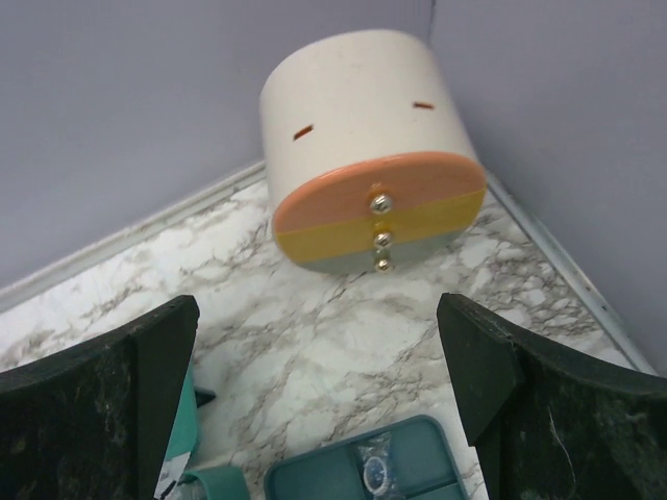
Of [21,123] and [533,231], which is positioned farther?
[533,231]

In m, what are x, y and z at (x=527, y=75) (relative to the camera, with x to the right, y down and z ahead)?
(0.236, -0.216, 0.498)

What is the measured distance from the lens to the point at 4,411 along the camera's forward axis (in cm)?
6.1

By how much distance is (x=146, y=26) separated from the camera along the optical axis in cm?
43.8

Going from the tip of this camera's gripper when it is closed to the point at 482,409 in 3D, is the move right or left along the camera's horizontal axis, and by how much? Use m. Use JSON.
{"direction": "right", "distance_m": 0.046}

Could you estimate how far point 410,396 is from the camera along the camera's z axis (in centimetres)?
51.2

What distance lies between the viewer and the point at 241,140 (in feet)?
2.08

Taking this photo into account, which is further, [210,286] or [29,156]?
[210,286]

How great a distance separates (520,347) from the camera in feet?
0.30

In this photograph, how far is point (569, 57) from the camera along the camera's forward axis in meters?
0.43

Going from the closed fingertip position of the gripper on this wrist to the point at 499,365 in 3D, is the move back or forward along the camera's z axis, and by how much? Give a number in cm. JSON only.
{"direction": "back", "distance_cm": 5.2}

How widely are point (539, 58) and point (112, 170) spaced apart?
0.56 meters

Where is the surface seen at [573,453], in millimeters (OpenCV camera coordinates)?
(40, 34, 69)

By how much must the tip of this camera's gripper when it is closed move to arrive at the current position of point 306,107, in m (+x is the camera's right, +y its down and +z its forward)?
(-0.021, -0.156, 0.244)

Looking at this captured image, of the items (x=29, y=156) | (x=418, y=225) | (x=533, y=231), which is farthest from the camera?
(x=533, y=231)

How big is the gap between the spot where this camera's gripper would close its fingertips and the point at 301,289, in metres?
0.44

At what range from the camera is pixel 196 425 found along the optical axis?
1.387 feet

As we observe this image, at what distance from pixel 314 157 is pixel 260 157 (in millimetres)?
339

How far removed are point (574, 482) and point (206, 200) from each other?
2.144ft

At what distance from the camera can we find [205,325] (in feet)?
1.90

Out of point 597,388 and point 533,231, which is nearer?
point 597,388

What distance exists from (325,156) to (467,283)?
11.78 inches

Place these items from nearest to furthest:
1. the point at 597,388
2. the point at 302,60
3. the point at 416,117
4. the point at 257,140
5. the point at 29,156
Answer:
the point at 597,388
the point at 416,117
the point at 302,60
the point at 29,156
the point at 257,140

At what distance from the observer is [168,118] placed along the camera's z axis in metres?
0.54

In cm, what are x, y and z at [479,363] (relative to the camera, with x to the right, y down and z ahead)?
(3.9, 3.0, 11.0)

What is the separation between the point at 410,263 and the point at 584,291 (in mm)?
237

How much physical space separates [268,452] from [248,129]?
0.45 meters
